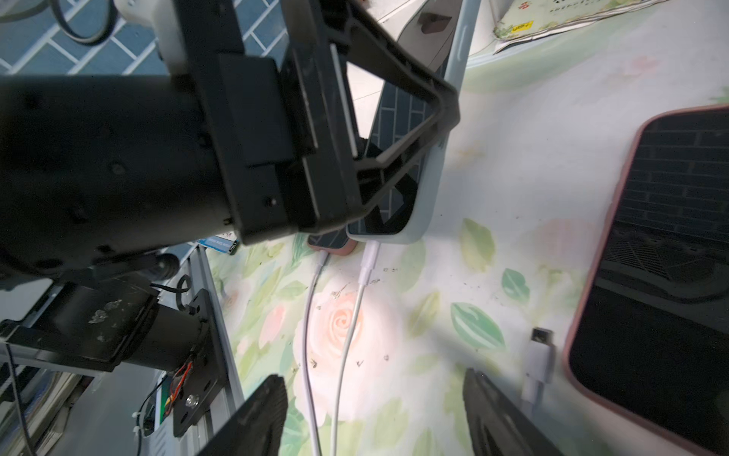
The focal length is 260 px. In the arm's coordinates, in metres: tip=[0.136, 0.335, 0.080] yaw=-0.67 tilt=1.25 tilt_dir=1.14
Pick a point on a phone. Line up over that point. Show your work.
Phone: at (646, 349)
Where the gripper would land: (445, 413)
Offset right in the picture ≈ 0.090 m
Offset up in the picture ≈ 0.013 m
Picture right, in the arm's axes = (cos(yaw), sin(yaw)) = (cos(-0.67), sin(-0.67)) = (0.784, -0.621)
Picture up, in the arm's axes = (-sin(yaw), cos(yaw)) = (0.621, 0.784)
Move = offset right * picture right + offset up * picture up = 0.090 * (0.784, -0.621) + 0.013 * (0.621, 0.784) = (0.079, -0.046) m
Goal = tip + move = (0.136, 0.335) + (0.079, -0.046) = (0.215, 0.289) m
Distance to move = sqrt(0.079^2 + (-0.046)^2) = 0.091 m
Lined up before moving (within 0.02 m)? 0.091 >= 0.02, so no
